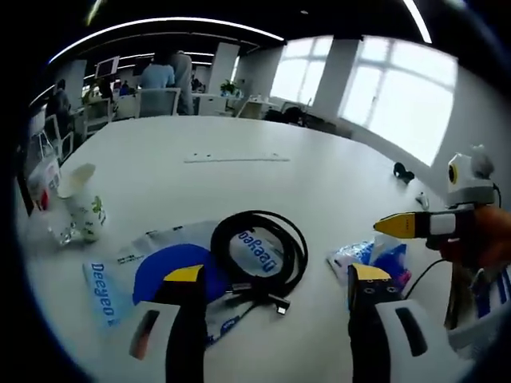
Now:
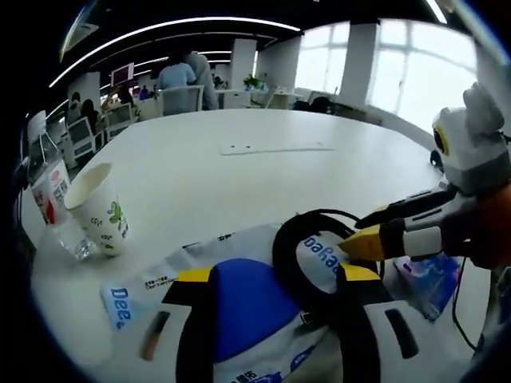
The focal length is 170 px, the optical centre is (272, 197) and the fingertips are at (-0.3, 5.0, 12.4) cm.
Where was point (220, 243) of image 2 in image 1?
[174, 232]
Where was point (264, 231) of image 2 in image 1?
[207, 225]
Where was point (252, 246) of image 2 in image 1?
[197, 235]
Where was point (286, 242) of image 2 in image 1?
[223, 235]
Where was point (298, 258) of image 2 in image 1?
[230, 247]
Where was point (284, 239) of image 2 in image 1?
[221, 232]
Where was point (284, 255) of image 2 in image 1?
[219, 243]
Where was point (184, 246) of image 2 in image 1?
[147, 233]
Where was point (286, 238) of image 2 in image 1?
[222, 231]
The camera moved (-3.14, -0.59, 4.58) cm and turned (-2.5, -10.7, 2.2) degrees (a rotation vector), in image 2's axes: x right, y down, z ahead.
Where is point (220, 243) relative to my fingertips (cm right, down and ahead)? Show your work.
Same point in image 1: (174, 232)
Lens distortion: too large to triangulate
Depth by eye ≈ 14.6 cm
Right of the camera ≈ -4.7 cm
Down from the camera ≈ 4.2 cm
Offset = (right, down, depth) - fingertips = (-4.7, 4.2, 14.6) - (-0.3, 5.0, 12.4) = (-4.4, -0.8, 2.2) cm
Would closing now pinch that exact spot? no
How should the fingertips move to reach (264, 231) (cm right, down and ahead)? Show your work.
Same point in image 1: (207, 225)
Lens distortion: too large to triangulate
Depth by eye ≈ 16.5 cm
Right of the camera = (x - centre x) · depth / focal length = (264 - 272) · 16.5 / 170 = -0.8 cm
Down from the camera = (y - centre y) · depth / focal length = (231 - 197) · 16.5 / 170 = 3.3 cm
Offset = (right, down, depth) - fingertips = (-0.8, 3.3, 16.5) - (-0.3, 5.0, 12.4) = (-0.5, -1.7, 4.1) cm
Would closing now pinch that exact spot? no
